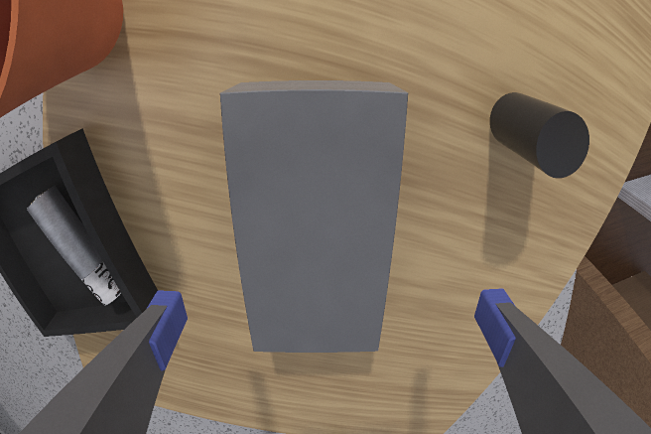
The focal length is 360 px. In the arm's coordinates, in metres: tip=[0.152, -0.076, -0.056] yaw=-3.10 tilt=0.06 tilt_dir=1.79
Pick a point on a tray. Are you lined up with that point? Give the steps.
Tray: at (37, 256)
Where the gripper would land: (329, 248)
Error right in the picture ≈ -0.189 m
Error up in the picture ≈ -0.027 m
Picture right, in the arm's axes = (cos(yaw), sin(yaw)) = (cos(-3.10), sin(-3.10)) = (-0.999, -0.042)
Picture up, in the arm's axes = (-sin(yaw), cos(yaw)) = (0.042, -0.999)
Move = error right × picture right + error up × picture up = -0.189 × (-0.999, -0.042) + (-0.027) × (0.042, -0.999) = (0.188, 0.035) m
Target = tip + move = (0.152, -0.076) + (0.188, 0.035) = (0.340, -0.041) m
Distance to move = √(0.188² + 0.035²) = 0.191 m
Lined up (within 0.02 m)? 0.191 ≥ 0.02, so no
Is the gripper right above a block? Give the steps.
Block: at (314, 208)
Where the gripper would land: (329, 248)
Error right in the picture ≈ -0.006 m
Error up in the picture ≈ 0.017 m
Picture right, in the arm's axes = (cos(yaw), sin(yaw)) = (cos(-3.10), sin(-3.10)) = (-0.999, -0.042)
Picture up, in the arm's axes = (-sin(yaw), cos(yaw)) = (0.042, -0.999)
Move = error right × picture right + error up × picture up = -0.006 × (-0.999, -0.042) + 0.017 × (0.042, -0.999) = (0.007, -0.017) m
Target = tip + move = (0.152, -0.076) + (0.007, -0.017) = (0.159, -0.093) m
Distance to move = √(0.007² + (-0.017)²) = 0.018 m
Lined up (within 0.02 m)? 0.018 < 0.02, so yes
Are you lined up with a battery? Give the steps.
Battery: at (72, 242)
Where the gripper would land: (329, 248)
Error right in the picture ≈ -0.133 m
Error up in the picture ≈ -0.005 m
Picture right, in the arm's axes = (cos(yaw), sin(yaw)) = (cos(-3.10), sin(-3.10)) = (-0.999, -0.042)
Picture up, in the arm's axes = (-sin(yaw), cos(yaw)) = (0.042, -0.999)
Move = error right × picture right + error up × picture up = -0.133 × (-0.999, -0.042) + (-0.005) × (0.042, -0.999) = (0.133, 0.011) m
Target = tip + move = (0.152, -0.076) + (0.133, 0.011) = (0.285, -0.065) m
Distance to move = √(0.133² + 0.011²) = 0.133 m
Lined up (within 0.02 m)? 0.133 ≥ 0.02, so no
